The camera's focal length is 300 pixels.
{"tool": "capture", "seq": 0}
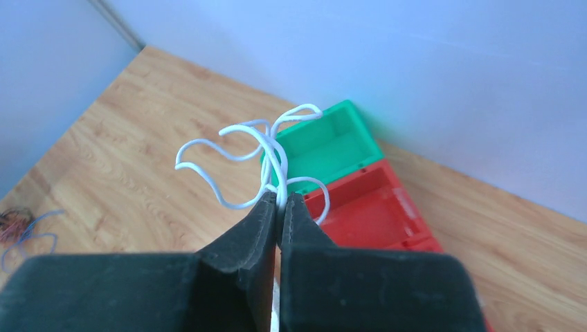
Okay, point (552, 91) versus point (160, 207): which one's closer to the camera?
point (552, 91)
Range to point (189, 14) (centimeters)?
approximately 54.9 centimetres
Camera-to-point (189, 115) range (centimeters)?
approximately 67.6 centimetres
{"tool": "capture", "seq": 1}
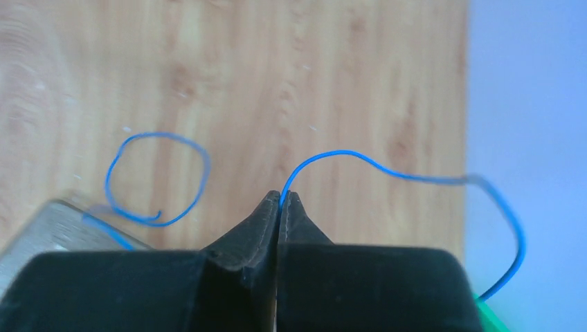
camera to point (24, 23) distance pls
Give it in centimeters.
approximately 19.7 centimetres
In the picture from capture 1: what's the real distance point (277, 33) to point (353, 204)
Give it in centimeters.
approximately 20.1 centimetres
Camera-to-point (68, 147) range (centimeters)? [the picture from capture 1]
approximately 20.6 centimetres
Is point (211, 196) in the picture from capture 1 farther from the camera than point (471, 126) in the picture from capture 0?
no
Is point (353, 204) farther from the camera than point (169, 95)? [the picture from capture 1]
yes
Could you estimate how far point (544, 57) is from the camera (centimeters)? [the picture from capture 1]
approximately 39.1 centimetres
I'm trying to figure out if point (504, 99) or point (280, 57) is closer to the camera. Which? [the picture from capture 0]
point (504, 99)
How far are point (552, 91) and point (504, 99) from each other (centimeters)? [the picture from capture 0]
approximately 4.1 centimetres
